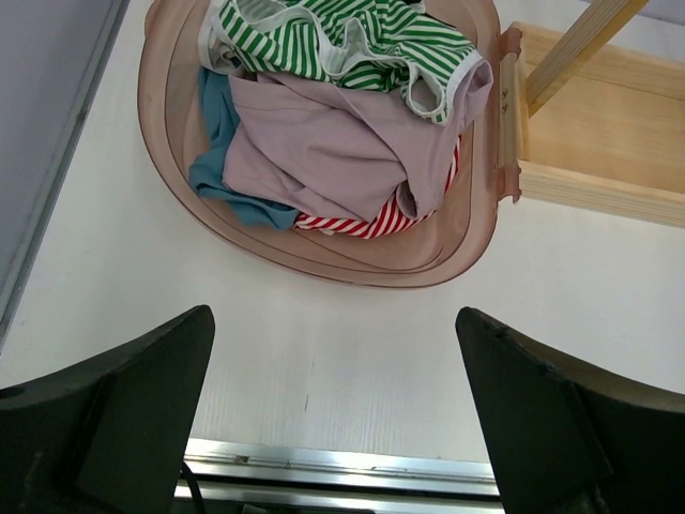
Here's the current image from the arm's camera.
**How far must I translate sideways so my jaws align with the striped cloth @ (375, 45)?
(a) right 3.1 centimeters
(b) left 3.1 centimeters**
a

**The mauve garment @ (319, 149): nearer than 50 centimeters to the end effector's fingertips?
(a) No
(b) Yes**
b

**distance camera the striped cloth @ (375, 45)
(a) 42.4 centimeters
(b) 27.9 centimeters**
a

